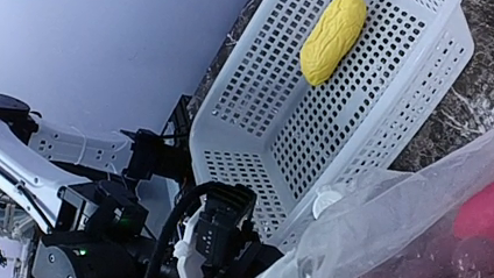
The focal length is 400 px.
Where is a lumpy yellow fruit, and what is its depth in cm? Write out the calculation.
Location: (336, 33)
Edge pixels: (315, 28), (350, 49)
Span in the image = √((350 - 315)² + (49 - 28)²) = 41 px
Real span ≈ 4.8 cm
Depth = focal length · real span / span in the image = 400 · 4.8 / 41 = 46.8 cm
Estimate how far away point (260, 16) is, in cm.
49.4
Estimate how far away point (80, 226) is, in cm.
33.7
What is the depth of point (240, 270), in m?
0.269
